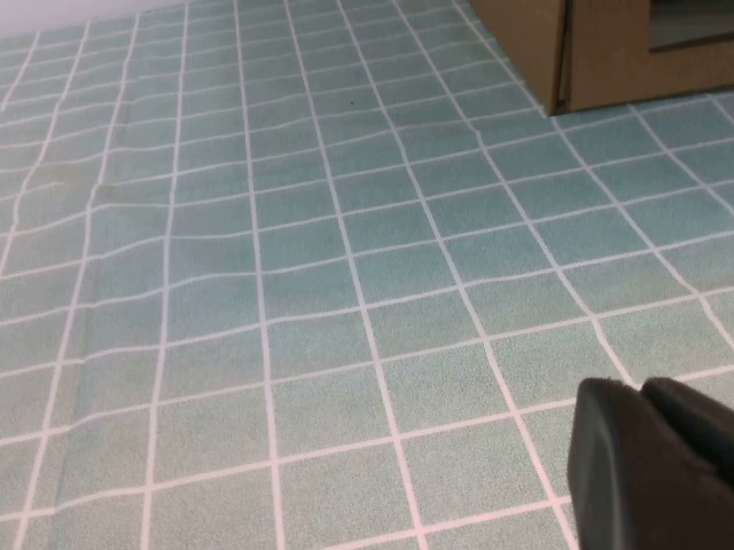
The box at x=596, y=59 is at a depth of 39.4 cm.
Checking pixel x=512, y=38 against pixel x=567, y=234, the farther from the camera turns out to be pixel x=512, y=38.
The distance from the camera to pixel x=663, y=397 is 10.5 cm.
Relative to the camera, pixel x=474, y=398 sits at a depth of 27.6 cm.
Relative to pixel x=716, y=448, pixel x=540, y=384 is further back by 18.8 cm.
